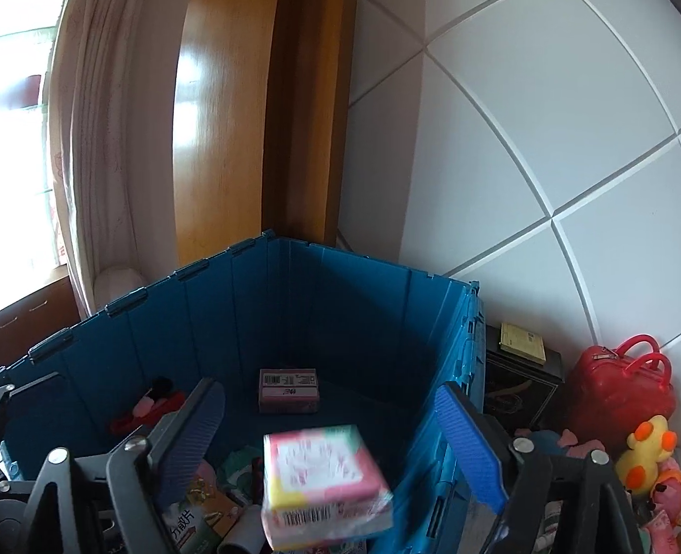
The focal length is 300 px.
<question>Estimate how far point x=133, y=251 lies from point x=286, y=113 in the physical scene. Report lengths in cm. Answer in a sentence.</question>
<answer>The segment joining point x=286, y=113 and point x=133, y=251 has a length of 104.3 centimeters.</answer>
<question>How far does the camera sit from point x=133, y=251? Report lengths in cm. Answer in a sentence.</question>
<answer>Point x=133, y=251 sits 113.1 centimeters from the camera.</answer>
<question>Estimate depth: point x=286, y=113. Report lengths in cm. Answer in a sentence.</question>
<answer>The distance from the camera to point x=286, y=113 is 52.4 centimeters.</answer>
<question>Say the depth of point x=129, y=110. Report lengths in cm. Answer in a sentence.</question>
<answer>In camera coordinates, point x=129, y=110 has a depth of 90.8 centimeters.</answer>
